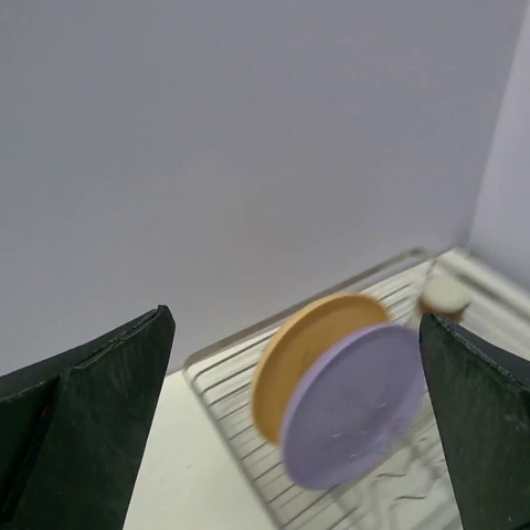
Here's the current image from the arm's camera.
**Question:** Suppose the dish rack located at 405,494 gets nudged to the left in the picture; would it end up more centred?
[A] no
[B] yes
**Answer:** B

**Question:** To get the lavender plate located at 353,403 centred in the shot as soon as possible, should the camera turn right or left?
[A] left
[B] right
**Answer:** B

